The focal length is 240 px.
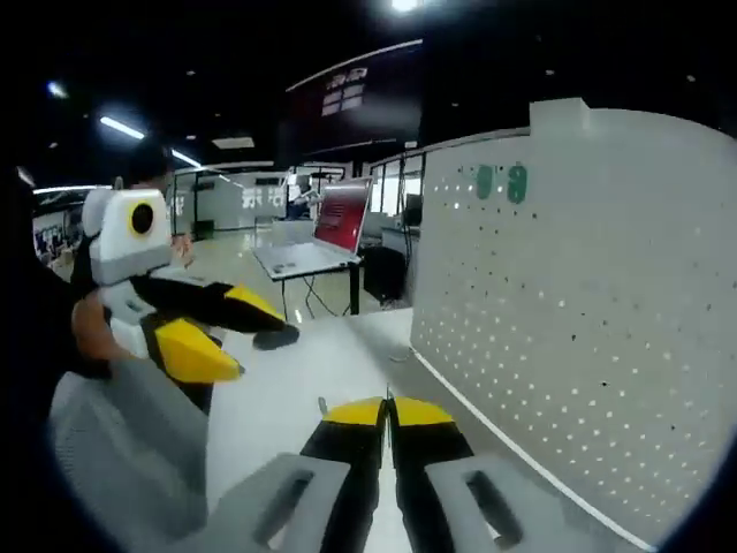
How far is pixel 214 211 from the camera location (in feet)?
14.90

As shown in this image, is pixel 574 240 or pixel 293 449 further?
pixel 293 449

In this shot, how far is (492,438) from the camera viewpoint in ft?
0.84

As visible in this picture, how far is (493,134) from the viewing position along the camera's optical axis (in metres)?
3.15

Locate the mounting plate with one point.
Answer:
(598,310)

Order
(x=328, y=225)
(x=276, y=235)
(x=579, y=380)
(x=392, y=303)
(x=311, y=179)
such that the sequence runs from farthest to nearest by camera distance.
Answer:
(x=311, y=179) > (x=276, y=235) > (x=392, y=303) > (x=328, y=225) > (x=579, y=380)

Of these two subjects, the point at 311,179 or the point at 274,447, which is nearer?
the point at 274,447

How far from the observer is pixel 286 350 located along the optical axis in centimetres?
43.9

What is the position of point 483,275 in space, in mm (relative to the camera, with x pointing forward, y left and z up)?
(291, -128, 8)

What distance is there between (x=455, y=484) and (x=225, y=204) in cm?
615.6

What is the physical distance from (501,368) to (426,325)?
17.2cm

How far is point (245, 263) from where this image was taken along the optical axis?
3.61 metres

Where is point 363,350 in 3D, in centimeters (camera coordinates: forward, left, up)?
(46.7, 3.7, -13.5)

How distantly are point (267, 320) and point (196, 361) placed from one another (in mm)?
59

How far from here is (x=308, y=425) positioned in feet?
0.91

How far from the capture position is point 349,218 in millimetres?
727

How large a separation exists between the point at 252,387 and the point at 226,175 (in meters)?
5.97

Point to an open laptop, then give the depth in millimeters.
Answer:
[334,225], 800 millimeters

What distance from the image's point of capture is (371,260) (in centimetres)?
268.0
